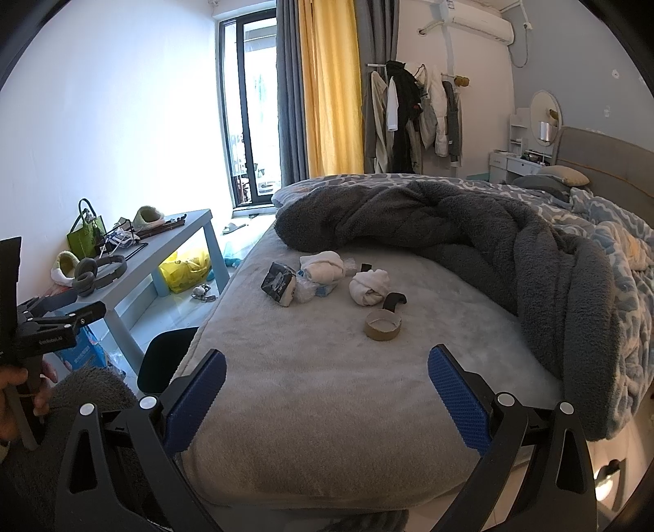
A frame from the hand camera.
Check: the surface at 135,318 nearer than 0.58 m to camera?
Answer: no
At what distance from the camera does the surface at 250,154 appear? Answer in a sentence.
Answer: The surface at 250,154 lies at roughly 2.27 m from the camera.
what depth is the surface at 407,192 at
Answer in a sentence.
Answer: The scene depth at the surface at 407,192 is 0.55 m.
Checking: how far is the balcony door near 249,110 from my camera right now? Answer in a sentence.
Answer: The balcony door near 249,110 sits 2.03 m from the camera.
